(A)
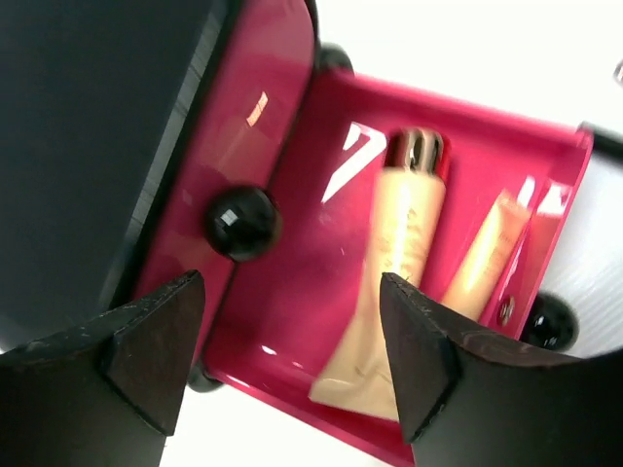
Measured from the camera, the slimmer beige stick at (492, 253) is 7.0 in away.
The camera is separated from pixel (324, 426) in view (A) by 7.4 in.
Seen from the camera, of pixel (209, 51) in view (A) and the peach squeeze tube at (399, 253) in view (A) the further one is the peach squeeze tube at (399, 253) in view (A).
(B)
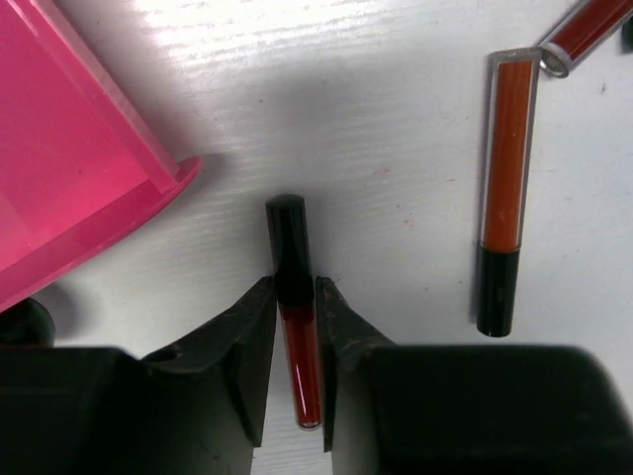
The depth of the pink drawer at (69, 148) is 4.6 in.
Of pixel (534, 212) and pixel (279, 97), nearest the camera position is pixel (279, 97).
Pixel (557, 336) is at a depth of 6.6 in.
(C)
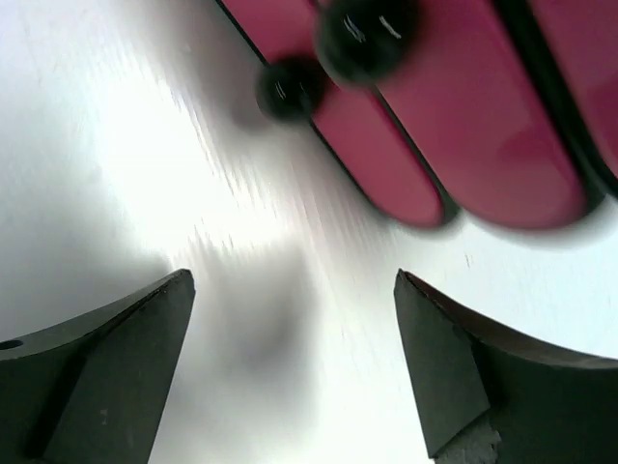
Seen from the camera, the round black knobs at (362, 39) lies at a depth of 3.7 in.
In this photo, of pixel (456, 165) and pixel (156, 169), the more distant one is pixel (156, 169).
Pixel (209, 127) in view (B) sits 4.8 in from the camera.
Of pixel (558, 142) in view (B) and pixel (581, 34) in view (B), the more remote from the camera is pixel (558, 142) in view (B).
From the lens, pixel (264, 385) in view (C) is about 7.6 in away.
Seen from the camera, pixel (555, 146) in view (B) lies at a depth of 5.2 in.
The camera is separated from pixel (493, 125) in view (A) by 6.9 in.
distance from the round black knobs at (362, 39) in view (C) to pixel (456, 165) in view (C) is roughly 2.3 in
